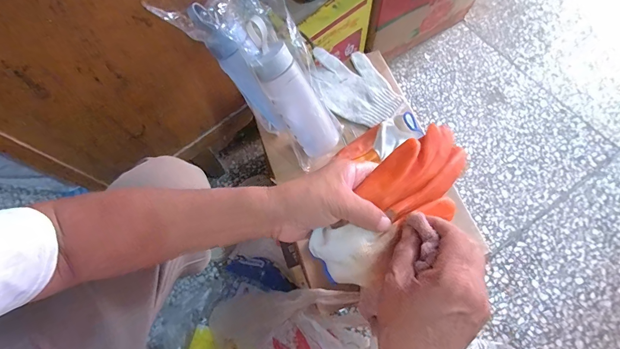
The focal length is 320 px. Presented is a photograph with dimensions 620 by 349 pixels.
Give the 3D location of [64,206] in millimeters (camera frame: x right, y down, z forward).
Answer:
(-229, 29, 292)

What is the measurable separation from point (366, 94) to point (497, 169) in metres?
0.47

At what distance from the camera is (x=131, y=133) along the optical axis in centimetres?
54.1

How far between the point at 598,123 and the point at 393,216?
0.95 m

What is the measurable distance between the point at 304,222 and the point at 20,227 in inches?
9.24

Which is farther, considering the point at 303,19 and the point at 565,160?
the point at 565,160

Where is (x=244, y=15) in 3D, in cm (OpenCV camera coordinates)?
(-9.5, -22.8, 45.4)

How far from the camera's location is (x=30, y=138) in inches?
16.77

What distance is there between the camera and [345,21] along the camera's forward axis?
0.75m

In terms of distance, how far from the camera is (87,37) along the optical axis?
384 mm

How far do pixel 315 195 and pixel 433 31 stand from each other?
92.8 cm

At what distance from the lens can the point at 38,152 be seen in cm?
44.6

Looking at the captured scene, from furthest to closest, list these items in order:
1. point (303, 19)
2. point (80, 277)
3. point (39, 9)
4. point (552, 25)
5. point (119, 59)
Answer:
point (552, 25)
point (303, 19)
point (119, 59)
point (39, 9)
point (80, 277)

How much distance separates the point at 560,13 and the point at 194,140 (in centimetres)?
123.2

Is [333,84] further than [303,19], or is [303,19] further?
[303,19]

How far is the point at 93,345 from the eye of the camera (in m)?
0.37

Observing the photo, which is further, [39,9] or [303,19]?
[303,19]

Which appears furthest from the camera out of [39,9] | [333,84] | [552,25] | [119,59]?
[552,25]

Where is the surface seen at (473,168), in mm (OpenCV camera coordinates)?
(436, -17, 877)

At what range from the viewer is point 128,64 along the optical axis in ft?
1.49

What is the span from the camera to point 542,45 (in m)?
1.02

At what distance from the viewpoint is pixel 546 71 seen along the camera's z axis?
982 millimetres

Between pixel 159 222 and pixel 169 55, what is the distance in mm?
322
